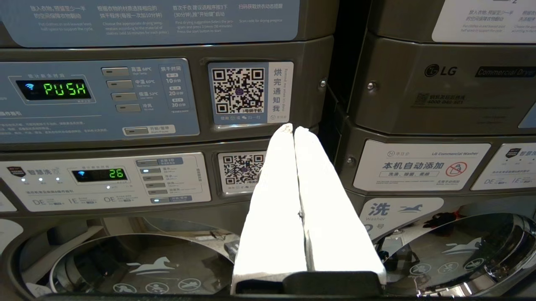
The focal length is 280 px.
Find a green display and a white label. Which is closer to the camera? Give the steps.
Green display: at (58, 89), depth ≈ 30.9 cm
White label: at (400, 166), depth ≈ 44.1 cm
Compare the depths: 30.9 < 44.1
Closer: green display
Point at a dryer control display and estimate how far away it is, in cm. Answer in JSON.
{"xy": [101, 183], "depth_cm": 40.8}
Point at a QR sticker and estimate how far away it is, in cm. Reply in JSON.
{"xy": [240, 164], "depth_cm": 41.7}
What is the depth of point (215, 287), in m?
0.679
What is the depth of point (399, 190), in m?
0.477
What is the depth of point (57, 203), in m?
0.437
